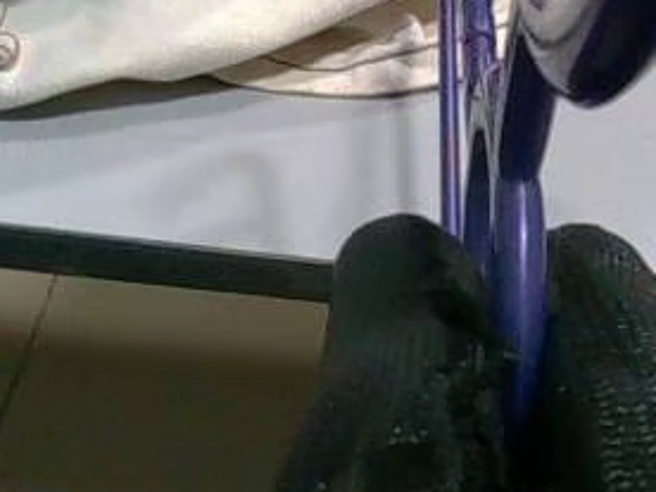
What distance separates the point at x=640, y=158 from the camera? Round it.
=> The depth is 31 cm.
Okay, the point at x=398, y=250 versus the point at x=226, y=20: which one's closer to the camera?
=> That would be the point at x=398, y=250.
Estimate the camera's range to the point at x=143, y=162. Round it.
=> 27 cm, roughly.
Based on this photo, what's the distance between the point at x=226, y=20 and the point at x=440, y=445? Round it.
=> Just about 24 cm.
